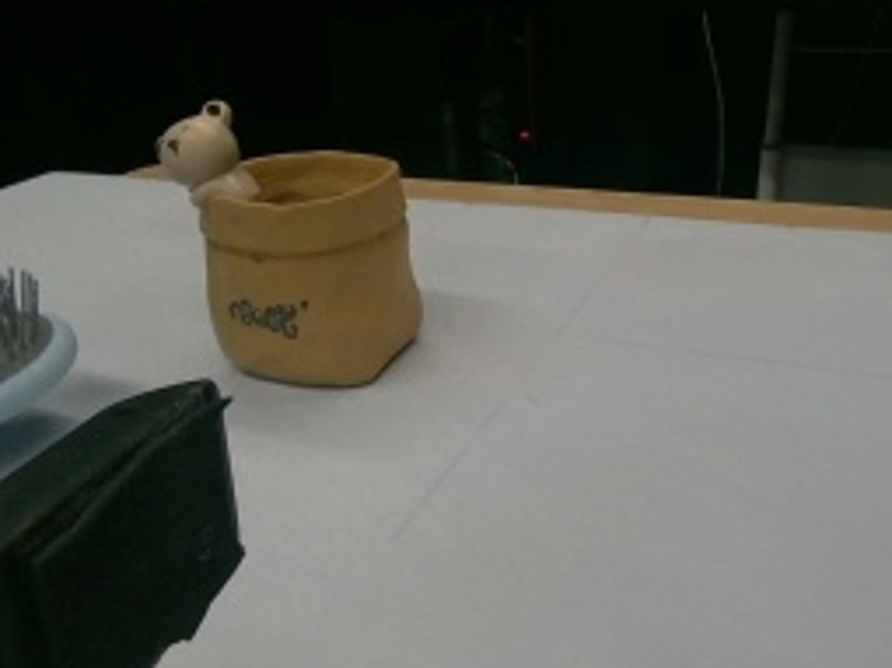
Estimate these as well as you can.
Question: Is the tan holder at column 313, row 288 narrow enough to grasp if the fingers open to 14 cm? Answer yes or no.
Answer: yes

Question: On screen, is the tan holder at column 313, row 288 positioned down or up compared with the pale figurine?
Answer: down

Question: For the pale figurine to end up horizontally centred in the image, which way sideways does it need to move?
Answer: right

